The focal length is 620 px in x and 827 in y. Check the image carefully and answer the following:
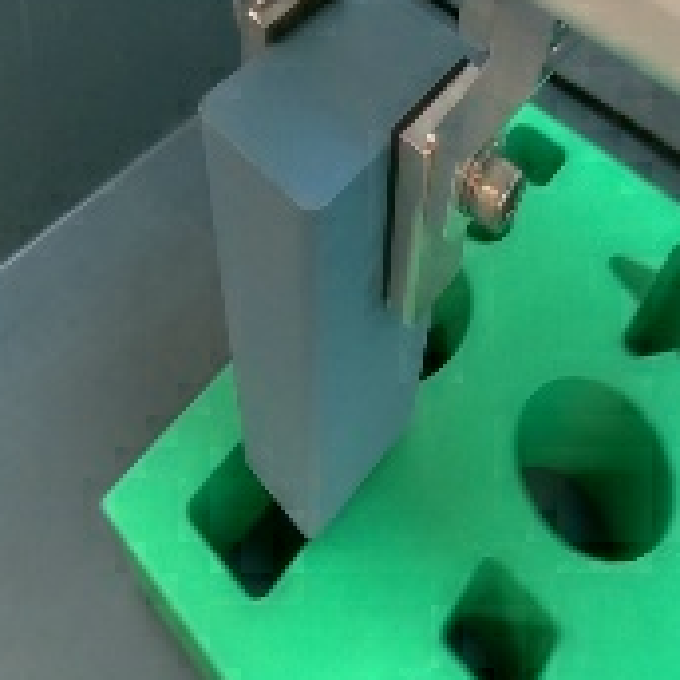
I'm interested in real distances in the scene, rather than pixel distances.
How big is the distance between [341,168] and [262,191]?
0.58 inches

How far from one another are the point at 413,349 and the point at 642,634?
0.308 feet

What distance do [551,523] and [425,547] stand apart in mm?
82

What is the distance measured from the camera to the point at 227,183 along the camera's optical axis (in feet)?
0.390

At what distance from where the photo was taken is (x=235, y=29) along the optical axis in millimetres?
357

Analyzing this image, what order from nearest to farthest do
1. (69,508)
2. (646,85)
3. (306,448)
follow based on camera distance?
(306,448) < (69,508) < (646,85)

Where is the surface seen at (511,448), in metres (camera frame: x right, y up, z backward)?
(0.058, -0.027, -0.208)

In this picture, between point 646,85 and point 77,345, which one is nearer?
point 77,345

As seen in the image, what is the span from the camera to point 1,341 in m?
0.279

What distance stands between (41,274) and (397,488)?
202mm

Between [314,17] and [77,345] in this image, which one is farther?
[77,345]

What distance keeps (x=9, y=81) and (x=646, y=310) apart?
29.4 centimetres

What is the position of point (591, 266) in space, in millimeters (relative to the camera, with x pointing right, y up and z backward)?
(100, 22, -247)

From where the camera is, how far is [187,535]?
0.188m

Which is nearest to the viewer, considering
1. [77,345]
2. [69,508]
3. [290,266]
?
[290,266]

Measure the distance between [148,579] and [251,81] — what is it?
0.125 metres

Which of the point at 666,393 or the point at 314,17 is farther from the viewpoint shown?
the point at 666,393

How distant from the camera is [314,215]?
106 millimetres

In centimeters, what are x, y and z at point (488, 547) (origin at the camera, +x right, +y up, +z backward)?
(4.6, -4.8, -19.1)

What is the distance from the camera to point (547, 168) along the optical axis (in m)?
0.290

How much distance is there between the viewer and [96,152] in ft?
1.055

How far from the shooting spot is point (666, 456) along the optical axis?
0.210 meters

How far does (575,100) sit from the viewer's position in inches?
14.83
